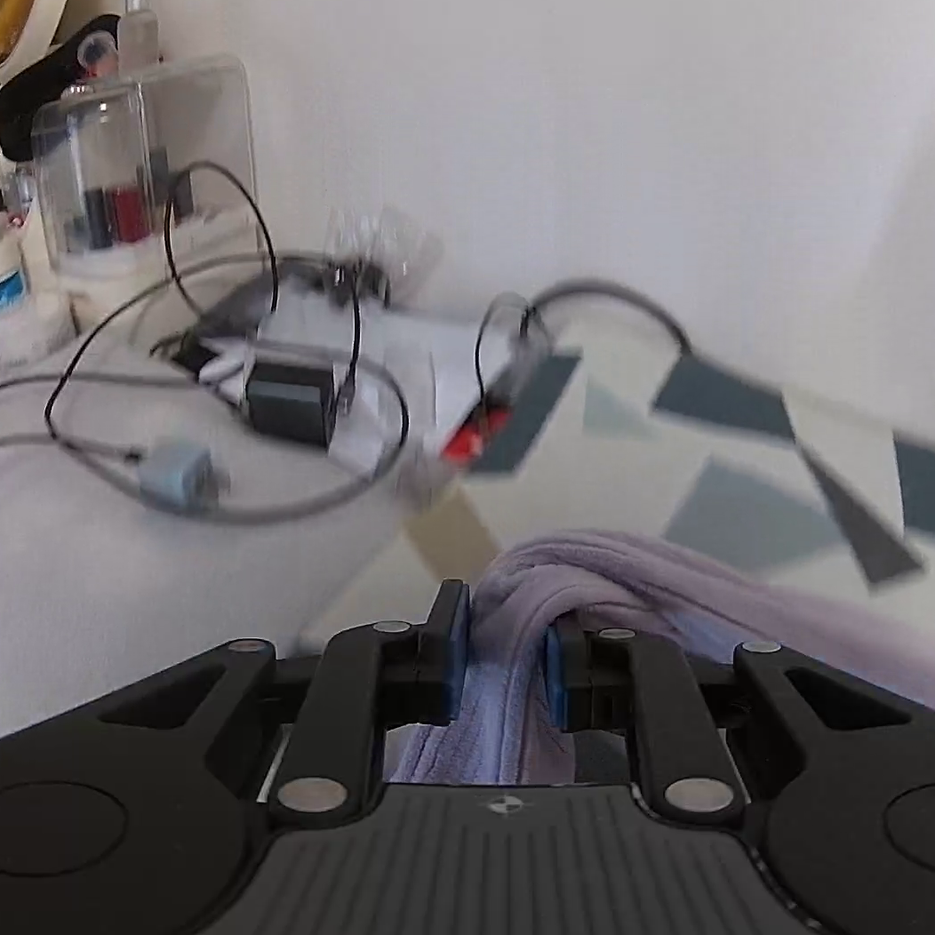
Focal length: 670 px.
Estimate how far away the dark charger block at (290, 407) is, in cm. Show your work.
Physical size ≈ 5.0 cm
Endpoints: (286, 441), (295, 365)
Size in pixels = √((295 - 286)² + (441 - 365)²) = 77 px
Distance = focal length · physical size / size in pixels = 670 · 5.0 / 77 = 43.5 cm
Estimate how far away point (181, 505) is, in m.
0.321
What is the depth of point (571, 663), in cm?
10.0
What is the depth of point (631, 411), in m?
0.445
